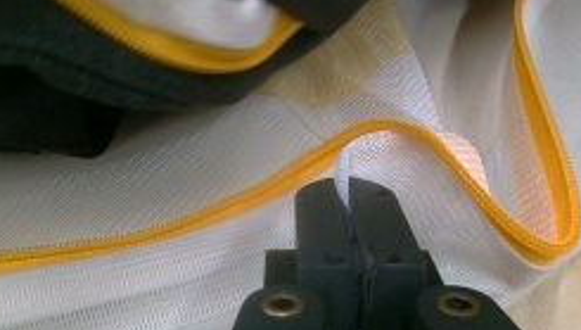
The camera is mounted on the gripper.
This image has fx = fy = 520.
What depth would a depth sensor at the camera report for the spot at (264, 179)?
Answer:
12 cm
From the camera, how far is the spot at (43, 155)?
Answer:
12 cm
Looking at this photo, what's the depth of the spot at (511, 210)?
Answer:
13 cm
